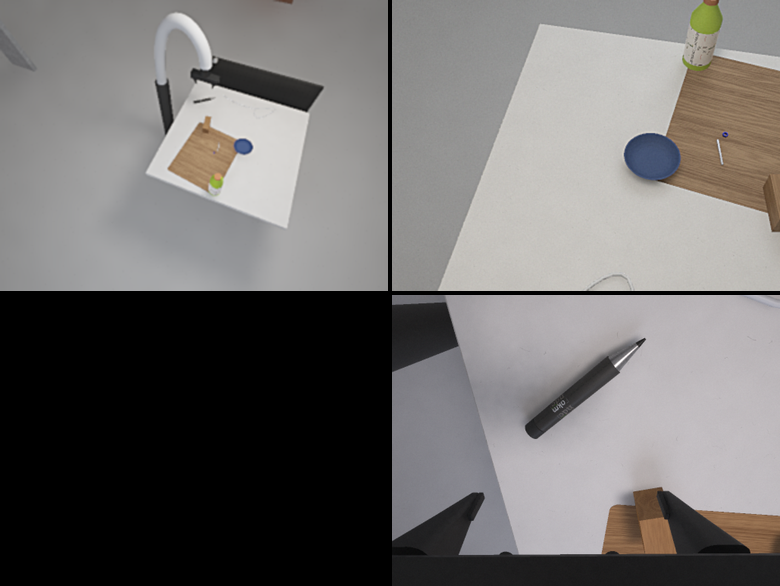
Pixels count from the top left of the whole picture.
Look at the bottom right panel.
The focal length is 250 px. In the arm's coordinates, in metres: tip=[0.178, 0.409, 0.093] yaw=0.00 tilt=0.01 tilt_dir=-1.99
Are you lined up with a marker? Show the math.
Marker: pixel (581, 391)
Where the gripper would land: (578, 405)
Error right in the picture ≈ 0.002 m
Error up in the picture ≈ 0.016 m
Picture right, in the arm's axes = (cos(yaw), sin(yaw)) = (cos(0.00), sin(0.00)) = (1.000, 0.000)
Picture up, in the arm's axes = (-sin(yaw), cos(yaw)) = (0.000, 1.000)
Move = error right · picture right + error up · picture up = 0.002 · (1.000, 0.000) + 0.016 · (0.000, 1.000) = (0.002, 0.016) m
New position = tip + move = (0.178, 0.409) + (0.002, 0.016) = (0.180, 0.425) m
Distance to move = √(0.002² + 0.016²) = 0.016 m
Lined up (within 0.02 m)? 0.016 < 0.02, so yes
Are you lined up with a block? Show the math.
Block: pixel (652, 523)
Where the gripper would land: (578, 405)
Error right in the picture ≈ 0.076 m
Error up in the picture ≈ -0.123 m
Picture right, in the arm's axes = (cos(yaw), sin(yaw)) = (cos(0.00), sin(0.00)) = (1.000, 0.000)
Picture up, in the arm's axes = (-sin(yaw), cos(yaw)) = (0.000, 1.000)
Move = error right · picture right + error up · picture up = 0.076 · (1.000, 0.000) + (-0.123) · (0.000, 1.000) = (0.076, -0.123) m
New position = tip + move = (0.178, 0.409) + (0.076, -0.123) = (0.254, 0.286) m
Distance to move = √(0.076² + (-0.123)²) = 0.145 m
Lined up (within 0.02 m)? 0.145 ≥ 0.02, so no
